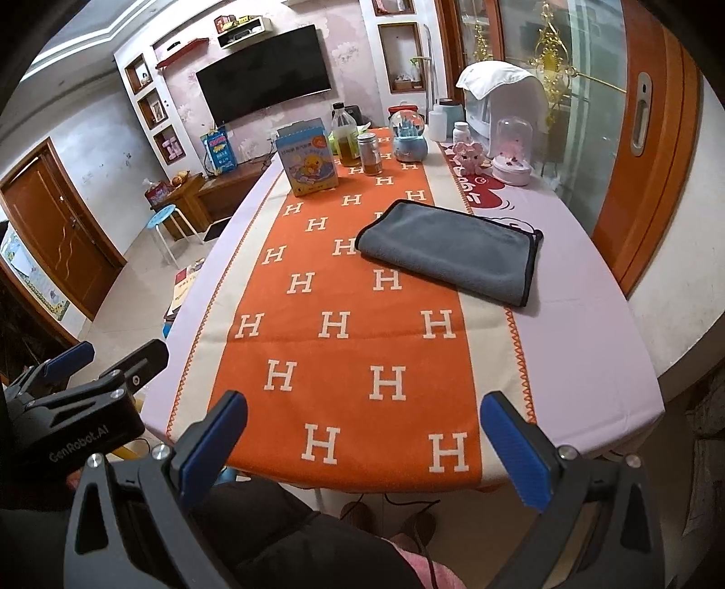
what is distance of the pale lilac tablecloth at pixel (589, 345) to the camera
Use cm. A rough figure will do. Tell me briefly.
Depth: 30 centimetres.
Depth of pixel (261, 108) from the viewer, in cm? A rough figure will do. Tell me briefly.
Somewhere near 178 centimetres.
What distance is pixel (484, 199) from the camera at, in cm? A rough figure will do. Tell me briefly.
54 centimetres from the camera.
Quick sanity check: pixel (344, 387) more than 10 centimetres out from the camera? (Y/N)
Y
